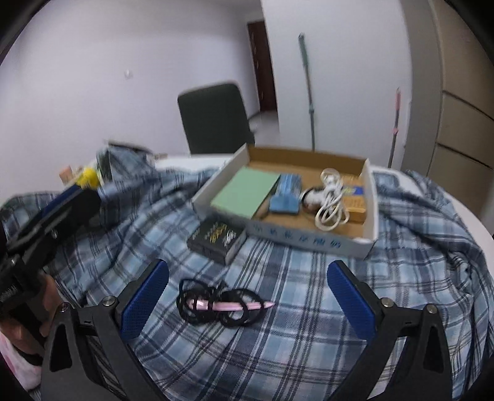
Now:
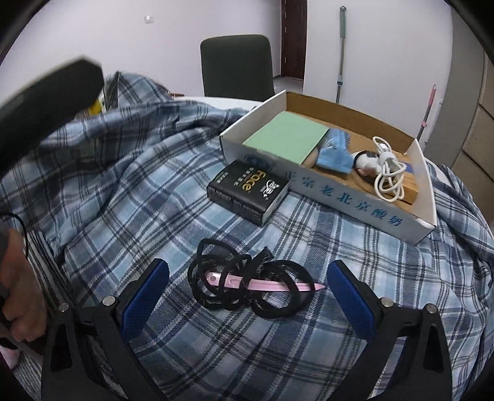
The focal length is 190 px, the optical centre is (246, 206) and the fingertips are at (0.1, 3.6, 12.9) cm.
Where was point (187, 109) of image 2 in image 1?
[167, 178]
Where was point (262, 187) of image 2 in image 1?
[223, 237]
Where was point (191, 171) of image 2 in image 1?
[176, 229]
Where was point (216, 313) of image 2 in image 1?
[197, 327]
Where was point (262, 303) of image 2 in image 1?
[228, 318]
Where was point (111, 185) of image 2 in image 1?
[117, 245]
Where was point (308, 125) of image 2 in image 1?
[261, 177]
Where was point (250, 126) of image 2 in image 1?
[216, 187]
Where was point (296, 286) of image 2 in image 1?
[246, 306]
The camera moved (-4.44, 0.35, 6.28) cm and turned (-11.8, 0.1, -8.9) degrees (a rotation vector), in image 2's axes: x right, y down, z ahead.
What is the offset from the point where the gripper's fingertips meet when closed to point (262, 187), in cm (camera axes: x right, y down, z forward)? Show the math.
Match in image 1: (223, 237)
Lens distortion: small
Without the rotation = (223, 237) rotated by (11.8, -0.1, 8.9) degrees = (221, 194)
Shift in x = 221 - 262 = -41 px
Pixels from centre = 221 - 246 = -25 px
Depth = (focal length * move right - pixels from centre * move ahead) / shift = (190 * (-4.44) - (-25) * 6.28) / (-41) = (-843.6 - (-157)) / (-41) = -686.6 / (-41) = 16.7 cm
Right of the camera = (x - centre x) * depth / focal length = (262 - 246) * 16.7 / 190 = 1.4 cm
Down from the camera = (y - centre y) * depth / focal length = (187 - 206) * 16.7 / 190 = -1.7 cm
Offset = (right, down, depth) - fingertips = (1.4, -1.7, 16.7) - (0.1, 3.6, 12.9) = (1.3, -5.3, 3.8) cm
Between the fingers? no
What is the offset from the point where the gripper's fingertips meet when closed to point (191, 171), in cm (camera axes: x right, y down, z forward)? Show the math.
Match in image 1: (176, 229)
Lens distortion: too large to triangulate
Estimated depth ~ 20.6 cm
Right of the camera ~ -6.2 cm
Down from the camera ~ -3.9 cm
Offset = (right, down, depth) - fingertips = (-6.2, -3.9, 20.6) - (0.1, 3.6, 12.9) = (-6.3, -7.5, 7.7) cm
Between the fingers? no
